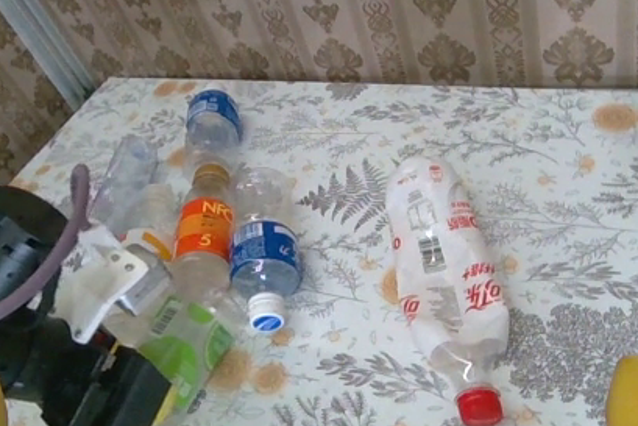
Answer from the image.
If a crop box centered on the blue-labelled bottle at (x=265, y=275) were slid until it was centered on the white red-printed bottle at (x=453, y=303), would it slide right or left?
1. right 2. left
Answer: 1
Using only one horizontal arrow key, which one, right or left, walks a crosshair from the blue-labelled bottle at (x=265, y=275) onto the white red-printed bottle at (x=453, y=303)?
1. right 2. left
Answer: 1
